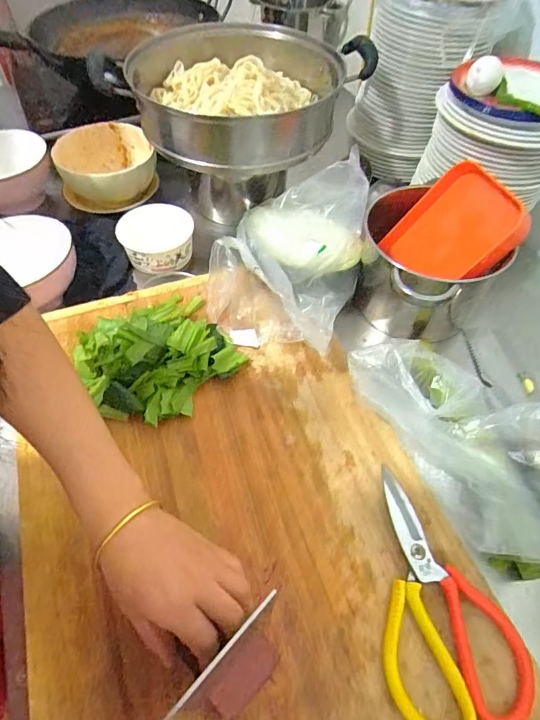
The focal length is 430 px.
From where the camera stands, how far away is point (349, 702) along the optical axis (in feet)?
1.090

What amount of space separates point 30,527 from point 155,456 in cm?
12.6

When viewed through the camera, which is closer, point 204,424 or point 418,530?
point 418,530

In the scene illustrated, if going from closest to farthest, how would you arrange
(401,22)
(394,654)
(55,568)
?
(394,654)
(55,568)
(401,22)

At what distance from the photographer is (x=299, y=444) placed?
1.501ft

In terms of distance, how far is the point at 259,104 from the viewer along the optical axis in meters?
0.576

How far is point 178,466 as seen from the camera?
0.445 metres

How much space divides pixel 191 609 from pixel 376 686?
0.172m

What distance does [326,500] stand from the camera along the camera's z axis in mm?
423

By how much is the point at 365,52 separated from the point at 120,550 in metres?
0.704

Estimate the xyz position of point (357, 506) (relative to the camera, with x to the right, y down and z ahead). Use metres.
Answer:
(0.084, 0.142, 0.420)

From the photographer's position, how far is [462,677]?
1.114 ft

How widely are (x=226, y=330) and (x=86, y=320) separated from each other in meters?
0.173

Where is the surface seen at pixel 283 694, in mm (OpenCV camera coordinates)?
(11, 257, 333)

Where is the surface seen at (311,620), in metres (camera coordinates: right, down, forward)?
(0.035, 0.219, 0.364)

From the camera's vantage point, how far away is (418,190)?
0.558 metres

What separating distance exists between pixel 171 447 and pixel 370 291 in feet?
1.091

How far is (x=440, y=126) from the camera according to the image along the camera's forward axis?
1.919ft

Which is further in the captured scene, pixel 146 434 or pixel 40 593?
pixel 146 434

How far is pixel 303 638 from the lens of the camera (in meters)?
0.356

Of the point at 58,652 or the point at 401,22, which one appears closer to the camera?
the point at 58,652

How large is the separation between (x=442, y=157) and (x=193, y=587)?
610 mm

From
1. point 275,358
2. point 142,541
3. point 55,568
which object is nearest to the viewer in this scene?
point 142,541
